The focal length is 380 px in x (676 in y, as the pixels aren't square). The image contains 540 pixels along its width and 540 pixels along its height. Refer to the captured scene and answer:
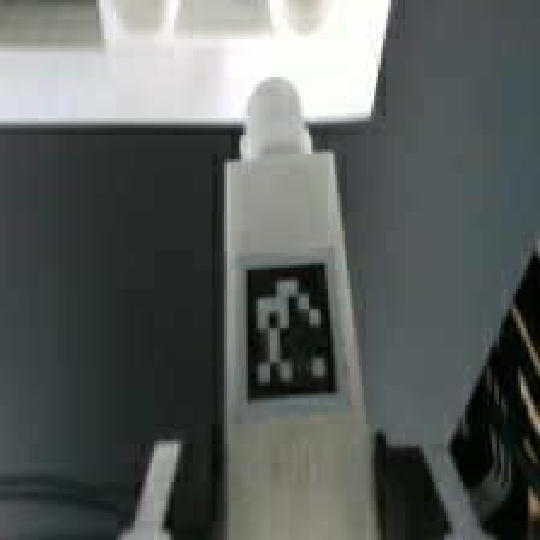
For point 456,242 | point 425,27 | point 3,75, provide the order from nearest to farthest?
point 3,75
point 425,27
point 456,242

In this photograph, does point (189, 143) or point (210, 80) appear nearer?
point (210, 80)

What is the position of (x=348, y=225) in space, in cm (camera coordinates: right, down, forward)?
(4.9, -1.5, 24.9)

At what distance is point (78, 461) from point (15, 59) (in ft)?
0.70

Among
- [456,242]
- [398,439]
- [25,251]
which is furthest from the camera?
[398,439]

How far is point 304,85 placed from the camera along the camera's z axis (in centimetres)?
17.8

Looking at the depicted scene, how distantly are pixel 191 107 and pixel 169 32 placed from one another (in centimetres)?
2.1

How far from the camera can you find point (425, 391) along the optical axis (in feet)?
1.08

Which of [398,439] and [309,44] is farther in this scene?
[398,439]

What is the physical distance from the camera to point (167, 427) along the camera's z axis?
312 millimetres

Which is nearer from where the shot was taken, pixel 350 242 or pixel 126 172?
pixel 126 172

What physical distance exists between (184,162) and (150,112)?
4.4 centimetres

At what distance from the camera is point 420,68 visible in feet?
0.69

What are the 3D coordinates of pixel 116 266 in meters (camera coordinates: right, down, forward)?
(-0.099, 0.000, 0.242)

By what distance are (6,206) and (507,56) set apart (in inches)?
11.30

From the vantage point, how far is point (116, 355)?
273 millimetres

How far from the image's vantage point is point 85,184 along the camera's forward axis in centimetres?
21.7

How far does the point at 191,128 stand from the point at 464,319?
8.76 inches

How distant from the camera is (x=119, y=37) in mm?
162

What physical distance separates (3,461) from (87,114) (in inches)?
9.02

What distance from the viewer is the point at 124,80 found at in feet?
0.55

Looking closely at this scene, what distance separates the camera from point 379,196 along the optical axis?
24.2 cm

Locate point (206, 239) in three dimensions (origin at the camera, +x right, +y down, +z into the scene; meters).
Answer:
(-0.043, -0.009, 0.241)
